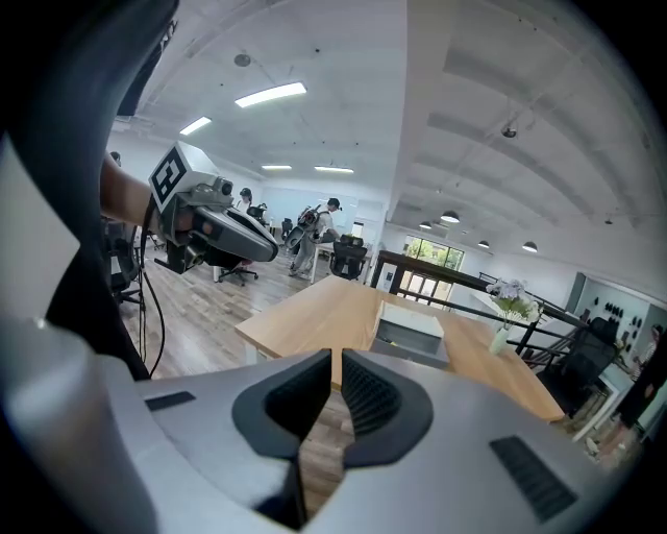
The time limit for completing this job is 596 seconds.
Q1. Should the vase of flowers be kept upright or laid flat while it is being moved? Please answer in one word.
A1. Upright

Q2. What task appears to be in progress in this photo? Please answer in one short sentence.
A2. Hand-held grippers appear to be in use near a table, possibly to handle the items on it.

Q3. Check if pixel (304, 186) is closer to camera than the box at (410, 337). Answer yes or no.
A3. No.

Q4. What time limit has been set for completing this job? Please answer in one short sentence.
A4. The time limit for this job is 596 seconds.

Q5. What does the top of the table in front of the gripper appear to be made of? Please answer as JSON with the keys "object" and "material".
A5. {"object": "tabletop", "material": "wood"}

